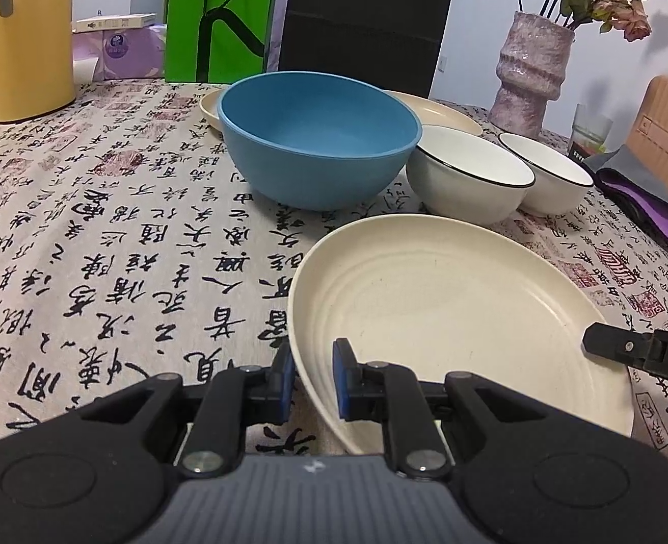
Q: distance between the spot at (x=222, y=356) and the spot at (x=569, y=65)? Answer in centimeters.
120.7

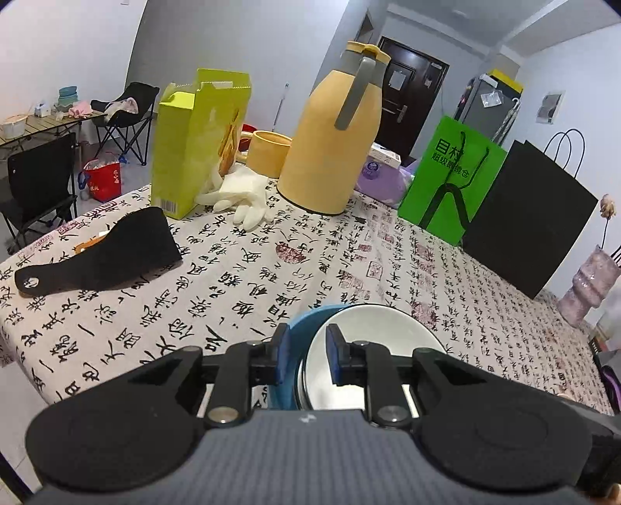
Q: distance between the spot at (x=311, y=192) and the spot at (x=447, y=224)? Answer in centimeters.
36.3

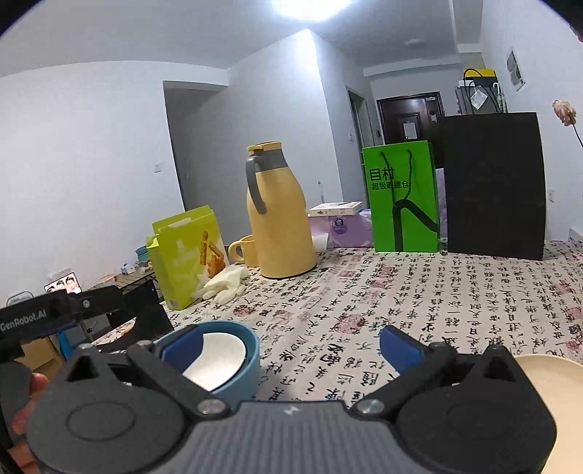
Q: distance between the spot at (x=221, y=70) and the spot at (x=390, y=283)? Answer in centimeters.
390.9

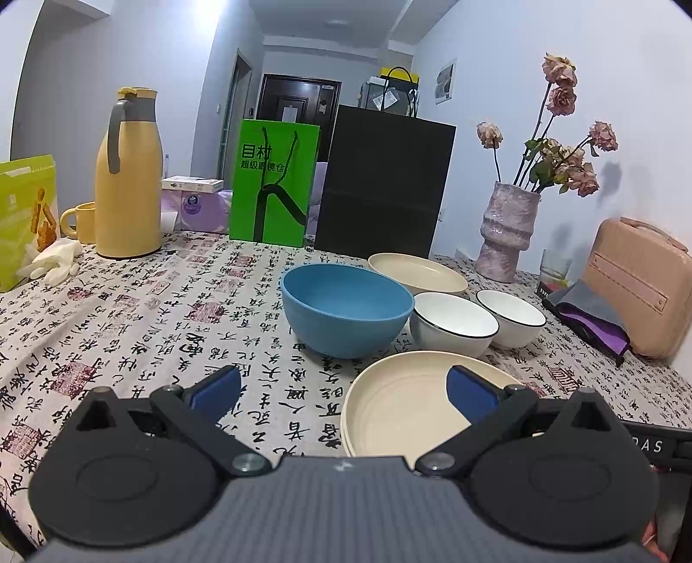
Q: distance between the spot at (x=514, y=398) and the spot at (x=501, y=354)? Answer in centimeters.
38.7

